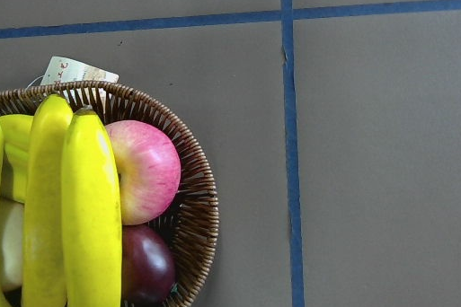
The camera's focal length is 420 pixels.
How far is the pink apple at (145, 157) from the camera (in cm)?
32.8
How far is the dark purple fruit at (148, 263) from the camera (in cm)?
32.1
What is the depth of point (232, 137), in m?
0.38
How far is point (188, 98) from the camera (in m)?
0.39
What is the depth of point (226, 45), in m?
0.39
